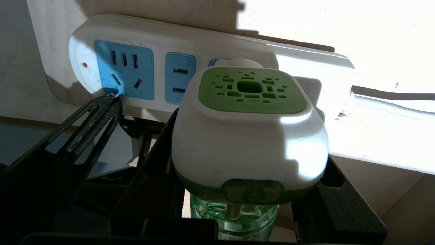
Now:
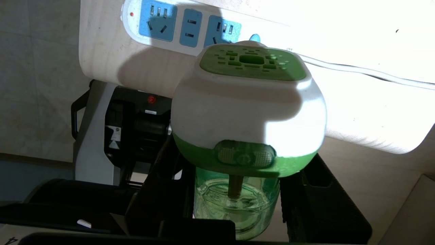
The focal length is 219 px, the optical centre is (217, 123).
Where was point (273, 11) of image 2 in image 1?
[352, 12]
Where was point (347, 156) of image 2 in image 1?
hidden
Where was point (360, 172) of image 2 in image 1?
hidden
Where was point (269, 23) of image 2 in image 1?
[342, 33]
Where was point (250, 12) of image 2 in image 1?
[312, 14]
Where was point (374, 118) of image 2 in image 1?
out of view
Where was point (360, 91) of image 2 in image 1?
out of view
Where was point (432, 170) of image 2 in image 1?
out of view
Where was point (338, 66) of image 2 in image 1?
out of view
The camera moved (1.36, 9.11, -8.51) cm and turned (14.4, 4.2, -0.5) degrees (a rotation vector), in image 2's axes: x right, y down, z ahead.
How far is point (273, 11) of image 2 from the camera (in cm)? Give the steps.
Same point in image 1: (352, 12)
Lens distortion: small
Corrected for the turn = (352, 12) rotated by (-14.4, -4.2, 0.5) degrees = (321, 78)
Shift in y = 78 − 11 = 67 px
Pixels from centre = 78 − 123 = -45 px
Depth = (focal length × move down − pixels from centre × move ahead) ÷ shift = (219 × 9.11 − (-45) × (-8.51)) ÷ 67 = (1995.09 − 382.95) ÷ 67 = 1612.14 ÷ 67 = 24.1 cm
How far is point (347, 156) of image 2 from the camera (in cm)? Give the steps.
Same point in image 1: hidden, so can't triangulate
Depth ≈ 112.9 cm
